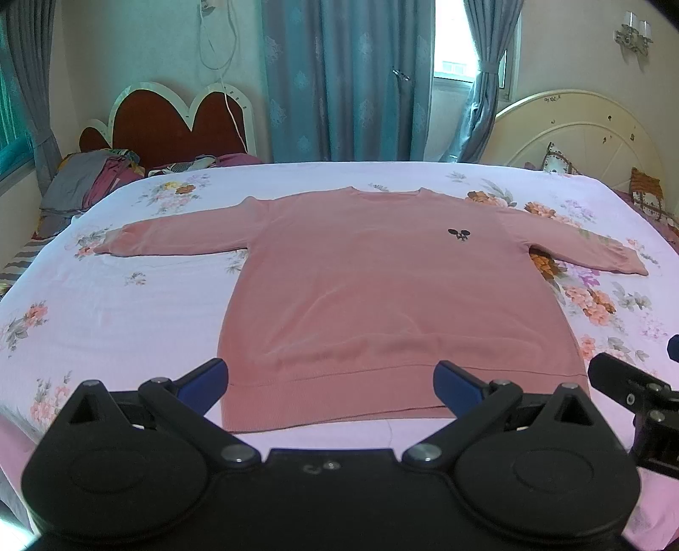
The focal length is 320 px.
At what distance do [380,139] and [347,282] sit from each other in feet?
4.407

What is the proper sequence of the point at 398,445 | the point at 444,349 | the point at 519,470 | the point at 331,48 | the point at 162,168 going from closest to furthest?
1. the point at 519,470
2. the point at 398,445
3. the point at 444,349
4. the point at 331,48
5. the point at 162,168

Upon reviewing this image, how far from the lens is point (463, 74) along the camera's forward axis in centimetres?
126.3

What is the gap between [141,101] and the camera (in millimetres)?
1386

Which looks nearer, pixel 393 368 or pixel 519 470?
pixel 519 470

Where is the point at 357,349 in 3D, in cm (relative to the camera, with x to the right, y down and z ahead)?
(3.3, 7.3, 35.4)

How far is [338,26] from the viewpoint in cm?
113.2

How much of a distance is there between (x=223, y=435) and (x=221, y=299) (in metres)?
0.389

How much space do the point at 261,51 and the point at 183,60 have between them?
0.457 meters

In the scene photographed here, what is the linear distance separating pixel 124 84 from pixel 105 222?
1420 millimetres

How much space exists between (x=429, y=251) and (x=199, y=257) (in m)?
0.394

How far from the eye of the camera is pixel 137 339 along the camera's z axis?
1.226ft

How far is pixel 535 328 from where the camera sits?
0.359m

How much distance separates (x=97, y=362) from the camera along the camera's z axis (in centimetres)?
34.0

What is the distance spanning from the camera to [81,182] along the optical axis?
4.099 feet

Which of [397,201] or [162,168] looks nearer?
[397,201]

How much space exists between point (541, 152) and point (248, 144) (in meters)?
1.673

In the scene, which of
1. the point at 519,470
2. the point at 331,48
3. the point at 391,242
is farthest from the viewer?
the point at 331,48

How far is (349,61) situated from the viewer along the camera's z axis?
49.67 inches

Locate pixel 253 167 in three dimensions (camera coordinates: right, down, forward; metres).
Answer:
(-0.218, -0.345, 0.857)

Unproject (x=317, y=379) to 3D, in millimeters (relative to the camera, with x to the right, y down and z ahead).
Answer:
(-11, 101, 327)

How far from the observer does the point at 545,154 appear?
53.96 inches

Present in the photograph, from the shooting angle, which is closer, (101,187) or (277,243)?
(277,243)
